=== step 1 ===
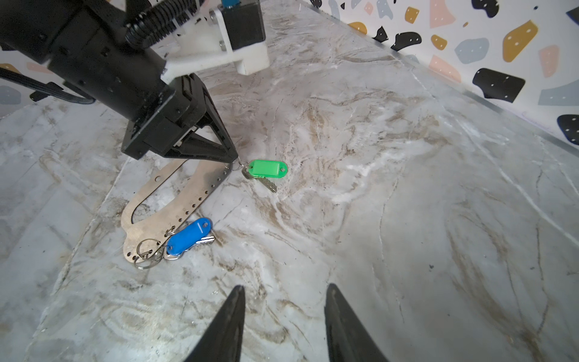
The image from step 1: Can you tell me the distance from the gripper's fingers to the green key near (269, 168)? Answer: approx. 0.17 meters
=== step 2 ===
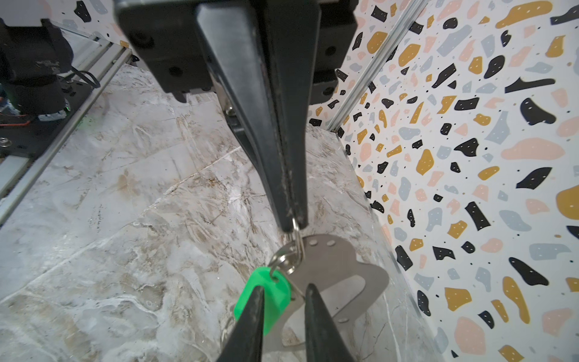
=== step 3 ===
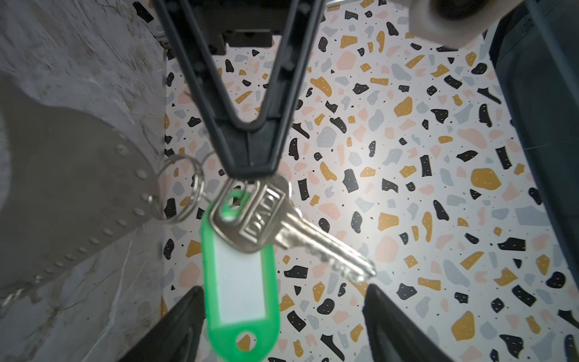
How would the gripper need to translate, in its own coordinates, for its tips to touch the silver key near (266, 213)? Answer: left: 0.00 meters; up: 0.05 meters; back: 0.01 meters
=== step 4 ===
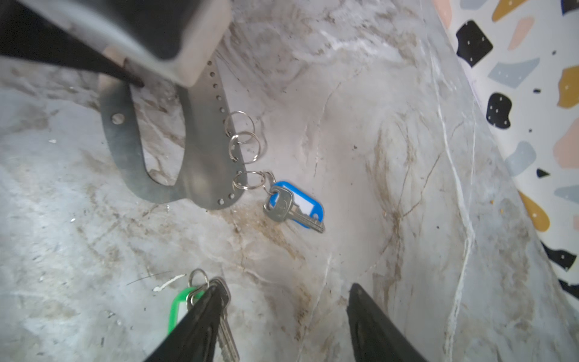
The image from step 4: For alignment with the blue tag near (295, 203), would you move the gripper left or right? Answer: right
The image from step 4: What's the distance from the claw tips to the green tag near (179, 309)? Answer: approx. 0.08 meters
